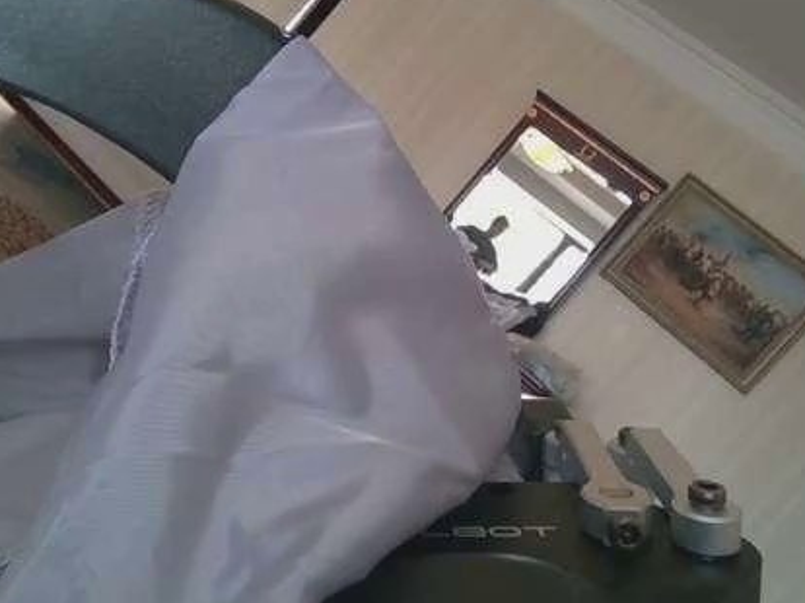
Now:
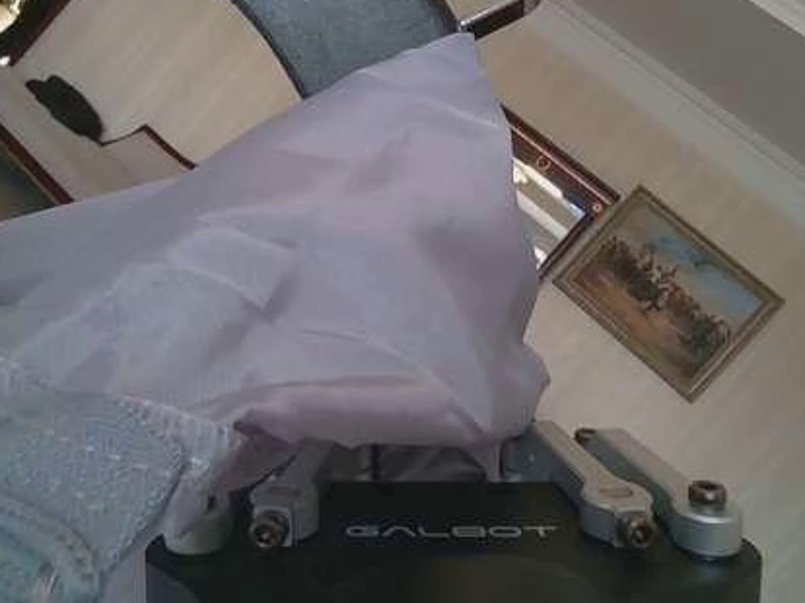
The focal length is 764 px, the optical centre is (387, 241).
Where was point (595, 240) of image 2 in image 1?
[643, 229]
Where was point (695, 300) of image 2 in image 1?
[748, 289]
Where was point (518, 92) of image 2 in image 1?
[561, 81]
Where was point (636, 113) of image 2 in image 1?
[684, 99]
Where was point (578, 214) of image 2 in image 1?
[626, 203]
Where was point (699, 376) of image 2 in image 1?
[753, 368]
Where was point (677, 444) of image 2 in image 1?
[731, 437]
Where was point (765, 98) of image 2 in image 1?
out of view
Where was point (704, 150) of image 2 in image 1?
[756, 135]
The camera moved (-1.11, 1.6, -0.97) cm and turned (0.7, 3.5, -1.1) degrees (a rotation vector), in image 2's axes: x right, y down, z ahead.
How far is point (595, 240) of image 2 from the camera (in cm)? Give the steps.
Match in image 1: (643, 229)
Lens distortion: small
Corrected for the turn = (643, 229) rotated by (-0.7, -3.5, 1.1) degrees = (592, 243)
Shift in x = 592 − 595 = -3 px, too small to triangulate
Estimated depth ≈ 357.3 cm
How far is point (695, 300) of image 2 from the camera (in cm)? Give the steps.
Match in image 1: (748, 289)
Lens distortion: small
Corrected for the turn = (748, 289) rotated by (-0.7, -3.5, 1.1) degrees = (692, 303)
Shift in x = 692 − 695 = -3 px, too small to triangulate
Estimated depth ≈ 344.2 cm
